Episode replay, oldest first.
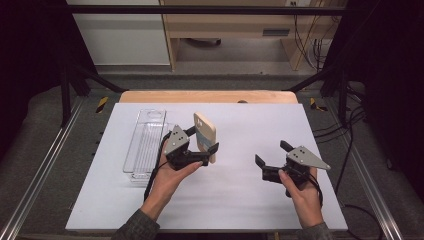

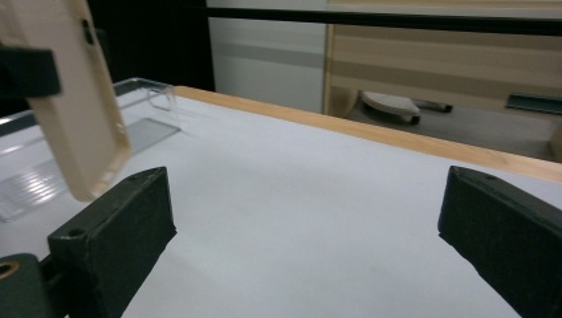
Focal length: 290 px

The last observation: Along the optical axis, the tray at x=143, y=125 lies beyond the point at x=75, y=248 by 43 centimeters.
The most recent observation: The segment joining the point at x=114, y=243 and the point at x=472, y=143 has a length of 189 centimeters.
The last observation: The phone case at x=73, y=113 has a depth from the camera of 18 centimeters.
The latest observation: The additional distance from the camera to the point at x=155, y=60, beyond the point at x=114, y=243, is 142 centimeters.
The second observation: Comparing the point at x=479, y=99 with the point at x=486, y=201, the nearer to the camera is the point at x=486, y=201.
